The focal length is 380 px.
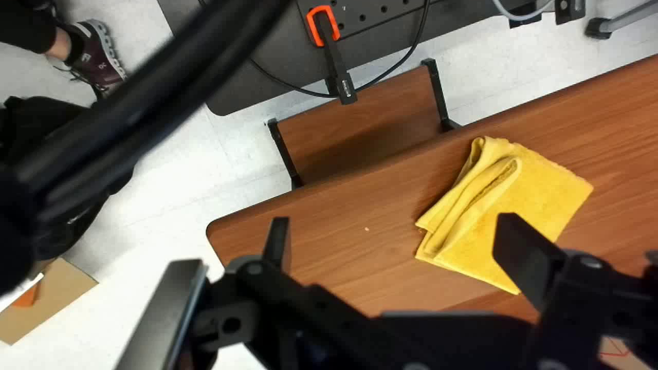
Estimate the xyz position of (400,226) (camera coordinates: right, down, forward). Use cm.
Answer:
(9.3, 5.4, 50.4)

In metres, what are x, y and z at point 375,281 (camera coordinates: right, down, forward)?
(0.064, 0.136, 0.537)

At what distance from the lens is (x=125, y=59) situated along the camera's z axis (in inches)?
41.84

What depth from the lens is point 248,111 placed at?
1.198 m

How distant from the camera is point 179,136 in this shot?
120.6 cm

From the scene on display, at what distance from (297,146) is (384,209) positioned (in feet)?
2.148

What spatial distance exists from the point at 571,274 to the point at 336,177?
0.371m

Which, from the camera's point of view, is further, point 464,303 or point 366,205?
point 464,303

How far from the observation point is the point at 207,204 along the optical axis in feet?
4.292

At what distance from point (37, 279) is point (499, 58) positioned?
1.609 metres

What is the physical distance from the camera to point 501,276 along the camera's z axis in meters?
0.526

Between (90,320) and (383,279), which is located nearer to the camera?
(383,279)

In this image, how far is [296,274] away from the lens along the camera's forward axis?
20.31 inches

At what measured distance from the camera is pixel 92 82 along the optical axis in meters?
1.031

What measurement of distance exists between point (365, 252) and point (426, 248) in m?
0.083

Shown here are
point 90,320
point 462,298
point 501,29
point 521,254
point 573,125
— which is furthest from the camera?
point 90,320

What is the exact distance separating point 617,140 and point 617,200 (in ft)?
0.302

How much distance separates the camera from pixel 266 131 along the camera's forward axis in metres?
1.230

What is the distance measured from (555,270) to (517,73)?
1.290 m

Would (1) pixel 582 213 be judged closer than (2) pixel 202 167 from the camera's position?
Yes

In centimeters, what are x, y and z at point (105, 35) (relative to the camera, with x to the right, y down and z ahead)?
(-59.9, -40.5, 100.7)

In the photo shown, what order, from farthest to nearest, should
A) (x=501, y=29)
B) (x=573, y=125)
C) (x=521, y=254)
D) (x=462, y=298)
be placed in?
(x=501, y=29), (x=462, y=298), (x=573, y=125), (x=521, y=254)

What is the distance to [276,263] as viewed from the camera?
0.404 ft
